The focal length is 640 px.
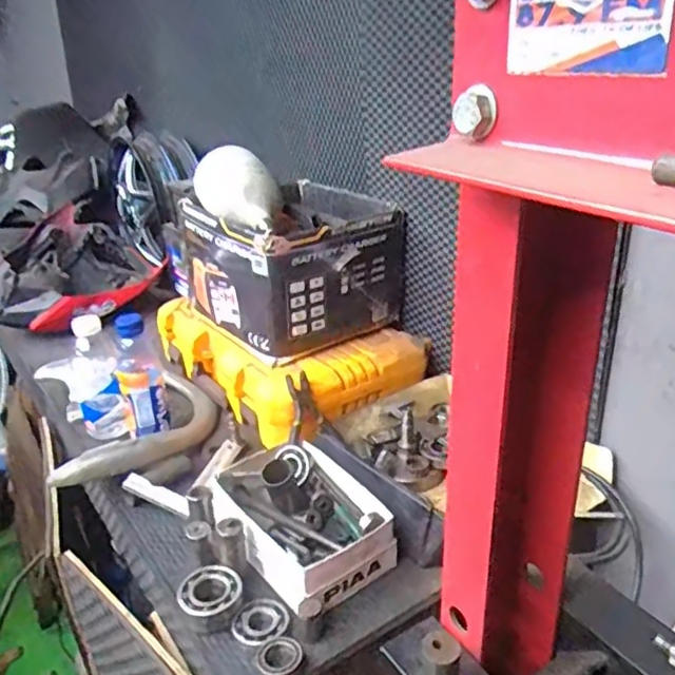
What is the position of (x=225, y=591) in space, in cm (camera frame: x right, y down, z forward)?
(-12.2, 27.7, 70.2)

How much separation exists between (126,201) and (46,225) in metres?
0.180

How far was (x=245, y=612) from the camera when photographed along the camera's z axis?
27.58 inches

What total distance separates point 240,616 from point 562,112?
0.605 metres

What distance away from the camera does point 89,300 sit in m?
1.303

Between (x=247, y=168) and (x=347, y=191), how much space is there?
0.215 meters

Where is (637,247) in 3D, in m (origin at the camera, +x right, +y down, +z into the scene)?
(0.344, -0.103, 0.737)

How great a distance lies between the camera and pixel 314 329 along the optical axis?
976 millimetres

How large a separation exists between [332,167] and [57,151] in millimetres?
1023

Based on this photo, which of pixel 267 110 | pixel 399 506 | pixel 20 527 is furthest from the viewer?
pixel 20 527

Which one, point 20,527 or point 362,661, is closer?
point 362,661

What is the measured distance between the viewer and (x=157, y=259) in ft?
5.246

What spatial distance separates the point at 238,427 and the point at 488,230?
0.689m

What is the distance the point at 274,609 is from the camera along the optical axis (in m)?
0.700

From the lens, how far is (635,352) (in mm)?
787

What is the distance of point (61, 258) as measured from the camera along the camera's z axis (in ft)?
4.937

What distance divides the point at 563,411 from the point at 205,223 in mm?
710

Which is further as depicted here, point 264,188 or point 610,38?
point 264,188

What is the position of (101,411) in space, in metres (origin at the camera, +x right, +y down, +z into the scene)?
(-0.364, 0.115, 0.994)

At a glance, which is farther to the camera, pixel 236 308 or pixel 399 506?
pixel 236 308

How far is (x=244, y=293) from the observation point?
0.962 m

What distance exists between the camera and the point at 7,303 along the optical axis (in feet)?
4.189

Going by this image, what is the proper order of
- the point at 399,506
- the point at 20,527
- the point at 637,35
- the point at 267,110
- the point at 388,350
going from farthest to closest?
the point at 20,527 > the point at 267,110 > the point at 388,350 > the point at 399,506 > the point at 637,35
